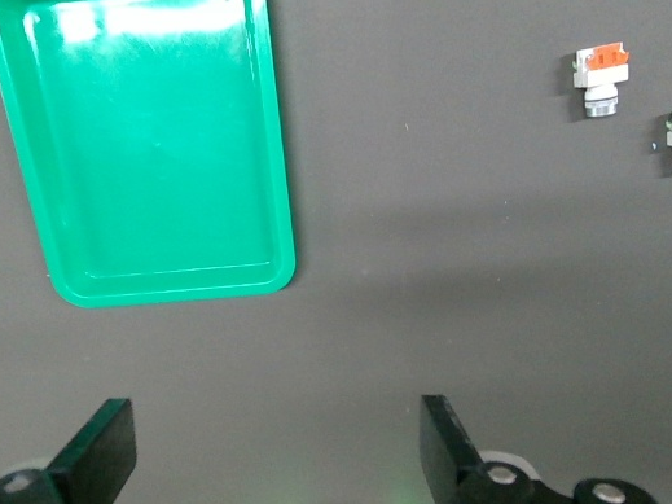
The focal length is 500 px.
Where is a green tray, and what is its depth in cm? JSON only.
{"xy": [132, 61], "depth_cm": 49.5}
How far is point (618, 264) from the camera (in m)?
0.543
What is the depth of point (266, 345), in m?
0.584
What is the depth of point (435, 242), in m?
0.541
